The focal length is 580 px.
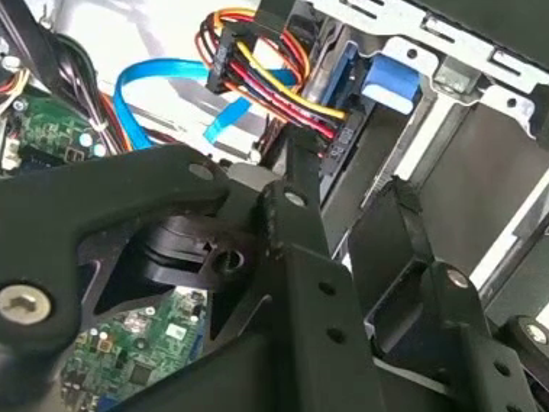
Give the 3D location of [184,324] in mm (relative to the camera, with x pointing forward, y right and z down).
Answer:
(415, -64, 85)

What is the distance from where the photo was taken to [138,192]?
0.315 feet

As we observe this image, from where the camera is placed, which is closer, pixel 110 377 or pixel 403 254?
pixel 403 254

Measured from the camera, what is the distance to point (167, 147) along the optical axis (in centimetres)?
11.5

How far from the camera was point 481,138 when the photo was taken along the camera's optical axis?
29.2cm

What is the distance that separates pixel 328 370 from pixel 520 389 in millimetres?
35

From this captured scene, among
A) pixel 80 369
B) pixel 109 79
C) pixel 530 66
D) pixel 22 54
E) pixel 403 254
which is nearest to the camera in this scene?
pixel 403 254

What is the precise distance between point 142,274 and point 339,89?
111mm

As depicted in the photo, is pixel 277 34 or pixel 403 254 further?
pixel 277 34

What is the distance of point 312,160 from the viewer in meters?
0.146

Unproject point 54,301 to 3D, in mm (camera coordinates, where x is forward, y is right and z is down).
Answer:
(69, -26, 11)

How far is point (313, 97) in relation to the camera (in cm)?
19.4

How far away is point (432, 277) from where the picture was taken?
115 millimetres

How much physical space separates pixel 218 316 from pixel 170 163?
31 mm

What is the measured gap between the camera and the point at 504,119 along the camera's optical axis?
0.270m

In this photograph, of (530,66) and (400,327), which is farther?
(530,66)

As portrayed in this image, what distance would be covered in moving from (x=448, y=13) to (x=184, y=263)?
10.0 cm

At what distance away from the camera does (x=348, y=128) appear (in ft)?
0.593

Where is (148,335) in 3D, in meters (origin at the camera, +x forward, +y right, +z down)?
(0.424, -0.092, 0.095)

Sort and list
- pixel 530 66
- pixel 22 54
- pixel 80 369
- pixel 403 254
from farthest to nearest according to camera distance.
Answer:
pixel 80 369 > pixel 22 54 > pixel 530 66 > pixel 403 254

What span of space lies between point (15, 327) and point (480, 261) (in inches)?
6.57

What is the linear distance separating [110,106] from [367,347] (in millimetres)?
239

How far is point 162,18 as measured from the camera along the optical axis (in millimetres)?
332
